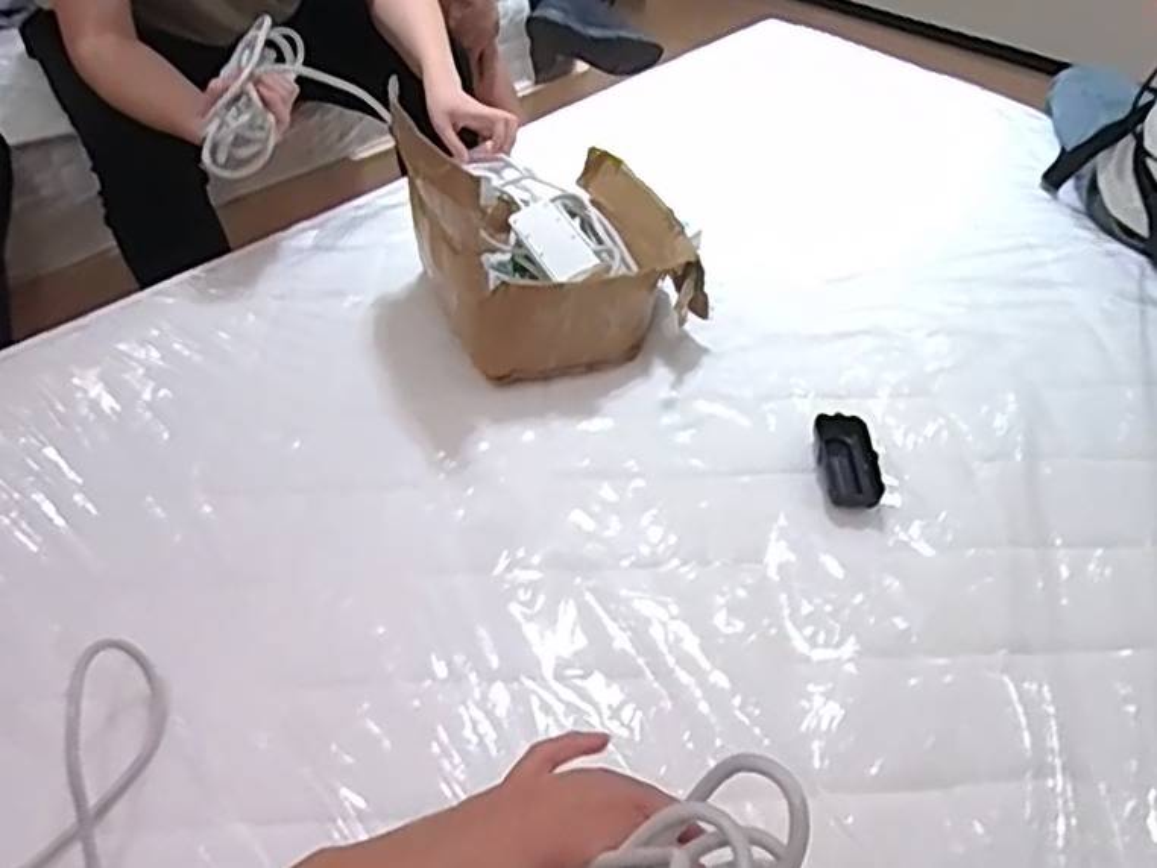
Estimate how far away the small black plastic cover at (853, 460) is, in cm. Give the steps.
Endpoints: (837, 412), (857, 509)
Physical size ≈ 9.4 cm
Apparent size = √((857 − 837)² + (509 − 412)²) = 99 px
Focal length ≈ 920 px
Distance = focal length × physical size / apparent size = 920 × 9.4 / 99 = 87.4 cm
